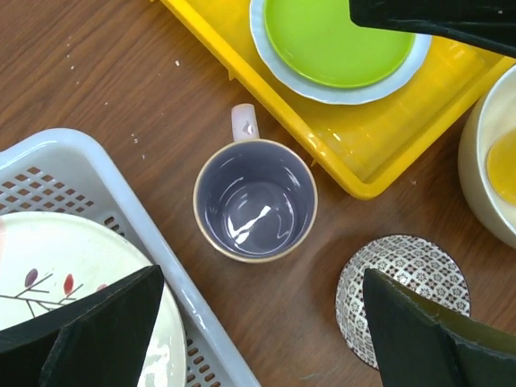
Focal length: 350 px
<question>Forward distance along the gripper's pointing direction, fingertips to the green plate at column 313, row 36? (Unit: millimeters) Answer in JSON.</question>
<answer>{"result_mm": 283}</answer>
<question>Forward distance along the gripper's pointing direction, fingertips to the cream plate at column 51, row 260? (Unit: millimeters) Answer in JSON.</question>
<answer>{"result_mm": 58}</answer>
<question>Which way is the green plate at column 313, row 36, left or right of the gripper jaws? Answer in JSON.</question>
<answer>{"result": "right"}</answer>
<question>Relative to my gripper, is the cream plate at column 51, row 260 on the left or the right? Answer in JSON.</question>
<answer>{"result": "left"}</answer>
